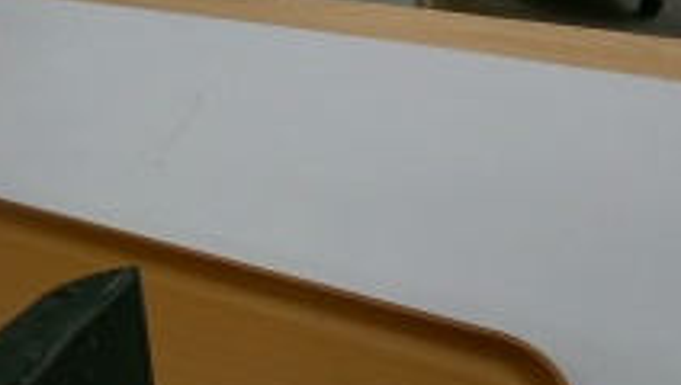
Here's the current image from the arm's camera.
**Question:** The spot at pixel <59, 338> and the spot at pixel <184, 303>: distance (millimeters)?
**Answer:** I get 212 mm.

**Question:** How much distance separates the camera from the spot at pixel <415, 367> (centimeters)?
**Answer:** Roughly 24.1 cm.

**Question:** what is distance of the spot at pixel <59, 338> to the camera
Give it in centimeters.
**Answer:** Somewhere near 7.2 cm.

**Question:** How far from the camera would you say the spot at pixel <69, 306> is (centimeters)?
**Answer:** The spot at pixel <69, 306> sits about 8.0 cm away.

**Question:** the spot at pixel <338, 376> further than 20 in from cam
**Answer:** No

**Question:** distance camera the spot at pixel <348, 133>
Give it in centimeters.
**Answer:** It's about 36.9 cm away.

